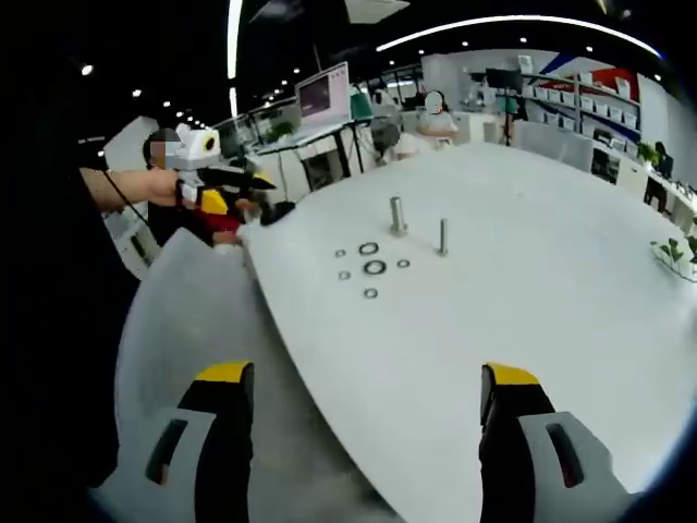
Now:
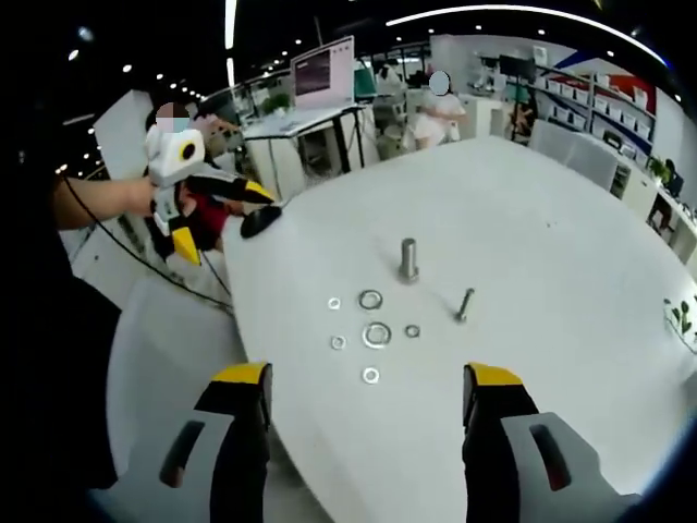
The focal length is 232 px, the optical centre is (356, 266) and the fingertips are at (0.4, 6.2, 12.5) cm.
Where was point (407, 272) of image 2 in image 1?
[398, 226]
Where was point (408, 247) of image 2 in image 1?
[395, 202]
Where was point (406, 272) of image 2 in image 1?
[397, 227]
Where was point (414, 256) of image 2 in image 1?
[401, 210]
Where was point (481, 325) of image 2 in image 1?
[465, 266]
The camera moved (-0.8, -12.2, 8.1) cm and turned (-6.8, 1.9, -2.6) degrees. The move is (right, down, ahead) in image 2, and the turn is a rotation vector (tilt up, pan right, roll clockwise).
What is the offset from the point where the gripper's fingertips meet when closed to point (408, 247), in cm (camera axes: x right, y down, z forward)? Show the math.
Same point in image 1: (395, 202)
Lens distortion: small
Without the rotation = (395, 202) rotated by (6.8, -1.9, 2.6) degrees = (392, 173)
Parallax in y = 173 − 247 = -74 px
Pixels from centre = 173 − 266 = -93 px
Depth = (focal length × move down − pixels from centre × move ahead) ÷ parallax = (232 × (-12.2) − (-93) × 8.1) ÷ (-74) = (-2830.4 − (-753.3)) ÷ (-74) = -2077.1 ÷ (-74) = 28.1 cm
Right of the camera ≈ 6.5 cm
Down from the camera ≈ -2.3 cm
From the fingertips = (right, down, depth) − fingertips = (6.5, -2.3, 28.1) − (0.4, 6.2, 12.5) = (6.1, -8.5, 15.6) cm
Between the fingers? no
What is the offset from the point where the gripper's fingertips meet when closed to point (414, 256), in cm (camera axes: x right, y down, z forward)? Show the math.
Same point in image 1: (401, 210)
Lens distortion: small
Without the rotation = (401, 210) rotated by (6.8, -1.9, 2.6) degrees = (398, 182)
Parallax in y = 182 − 256 = -74 px
Pixels from centre = 182 − 266 = -84 px
Depth = (focal length × move down − pixels from centre × move ahead) ÷ parallax = (232 × (-12.2) − (-84) × 8.1) ÷ (-74) = (-2830.4 − (-680.4)) ÷ (-74) = -2150 ÷ (-74) = 29.1 cm
Right of the camera = (x − centre x) × depth ÷ focal length = (414 − 356) × 29.1 ÷ 232 = 7.3 cm
Down from the camera = (y − centre y) × depth ÷ focal length = (256 − 266) × 29.1 ÷ 232 = -1.3 cm
From the fingertips = (right, down, depth) − fingertips = (7.3, -1.3, 29.1) − (0.4, 6.2, 12.5) = (6.9, -7.5, 16.6) cm
Between the fingers? no
